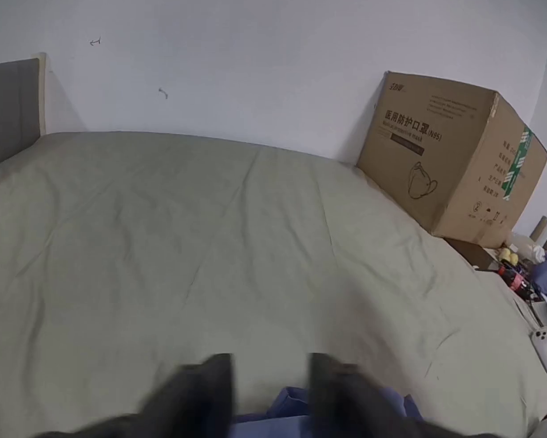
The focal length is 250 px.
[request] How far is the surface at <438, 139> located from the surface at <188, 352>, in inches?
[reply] ~35.0 inches
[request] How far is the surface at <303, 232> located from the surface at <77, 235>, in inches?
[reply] ~16.1 inches
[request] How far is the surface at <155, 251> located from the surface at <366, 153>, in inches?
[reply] ~41.1 inches
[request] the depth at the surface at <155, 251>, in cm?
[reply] The camera is 34.6 centimeters from the surface at <155, 251>.
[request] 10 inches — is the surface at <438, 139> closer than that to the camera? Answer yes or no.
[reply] No
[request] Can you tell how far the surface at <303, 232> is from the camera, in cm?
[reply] About 49.1 centimeters.
